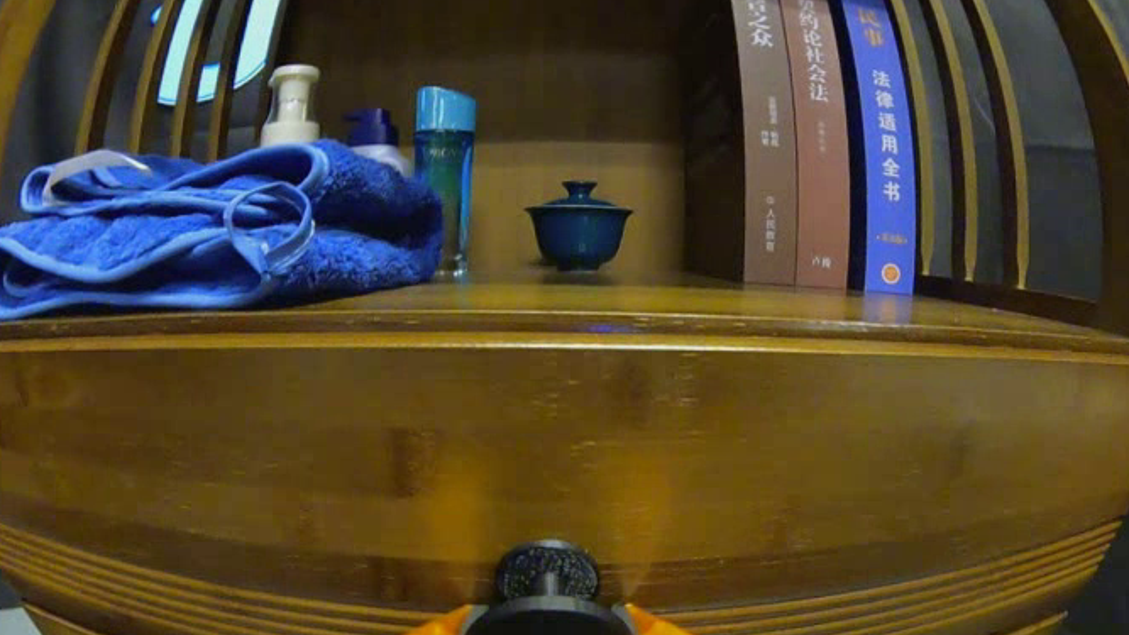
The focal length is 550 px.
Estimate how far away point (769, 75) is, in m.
0.277
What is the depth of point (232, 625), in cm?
14.0
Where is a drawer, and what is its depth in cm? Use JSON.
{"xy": [544, 468], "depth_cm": 13.3}
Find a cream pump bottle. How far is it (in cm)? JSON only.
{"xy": [290, 102], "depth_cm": 30.9}
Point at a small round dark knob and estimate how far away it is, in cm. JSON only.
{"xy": [547, 573], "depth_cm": 13.0}
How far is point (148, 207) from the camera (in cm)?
14.0
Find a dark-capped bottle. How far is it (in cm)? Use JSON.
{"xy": [376, 132], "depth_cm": 33.7}
